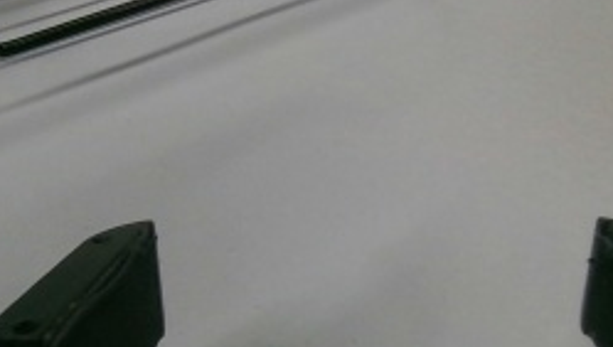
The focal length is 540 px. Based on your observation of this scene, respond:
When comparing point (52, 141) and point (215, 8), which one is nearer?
point (52, 141)

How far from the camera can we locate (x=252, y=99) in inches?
7.36

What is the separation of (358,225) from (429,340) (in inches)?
1.55

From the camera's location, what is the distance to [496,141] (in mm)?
186

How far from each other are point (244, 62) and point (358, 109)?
0.045 metres

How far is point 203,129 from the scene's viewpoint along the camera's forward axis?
0.176 meters

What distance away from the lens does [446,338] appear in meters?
0.137

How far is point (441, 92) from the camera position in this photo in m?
0.199

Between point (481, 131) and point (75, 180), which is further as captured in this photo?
point (481, 131)

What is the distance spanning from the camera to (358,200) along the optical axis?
163mm

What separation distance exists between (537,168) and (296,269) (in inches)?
3.60

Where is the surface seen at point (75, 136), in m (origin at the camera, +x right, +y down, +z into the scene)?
(-0.072, -0.011, 0.169)

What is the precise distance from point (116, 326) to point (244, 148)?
10.2cm

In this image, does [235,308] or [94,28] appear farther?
[94,28]

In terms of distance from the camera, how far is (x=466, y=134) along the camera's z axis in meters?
0.187

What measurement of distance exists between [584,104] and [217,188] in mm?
142

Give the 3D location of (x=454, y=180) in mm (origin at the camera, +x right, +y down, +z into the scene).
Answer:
(48, 3, 172)

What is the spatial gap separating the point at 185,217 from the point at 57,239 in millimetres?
35

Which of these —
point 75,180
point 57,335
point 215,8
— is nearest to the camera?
point 57,335

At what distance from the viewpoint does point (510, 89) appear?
204mm

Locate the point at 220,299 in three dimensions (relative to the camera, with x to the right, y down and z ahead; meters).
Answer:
(-0.023, 0.033, 0.138)

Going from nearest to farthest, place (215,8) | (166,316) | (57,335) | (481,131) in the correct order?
(57,335)
(166,316)
(481,131)
(215,8)

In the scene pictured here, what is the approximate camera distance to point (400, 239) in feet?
0.510
